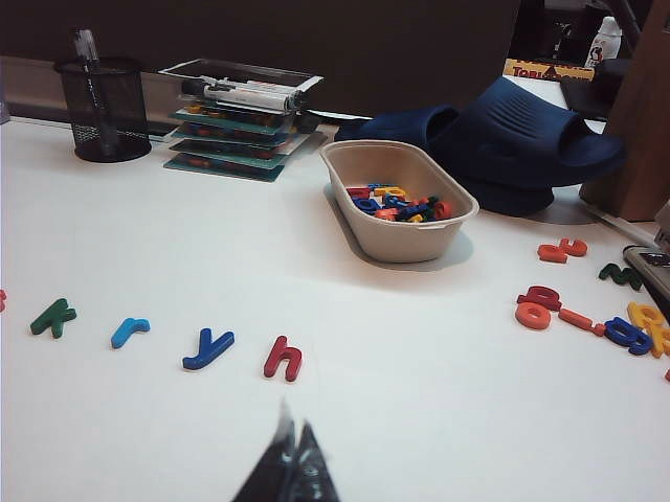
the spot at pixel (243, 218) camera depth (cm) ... 45.4
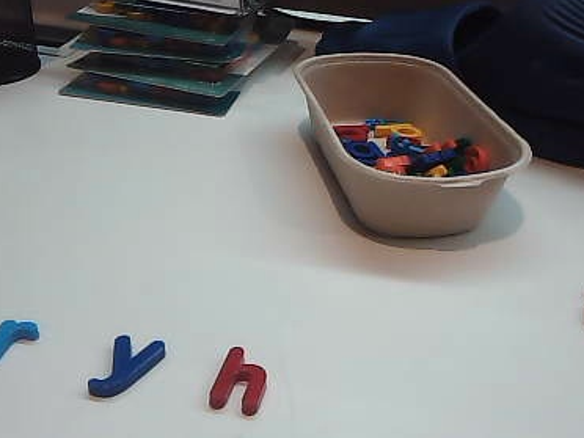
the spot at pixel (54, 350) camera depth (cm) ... 31.5
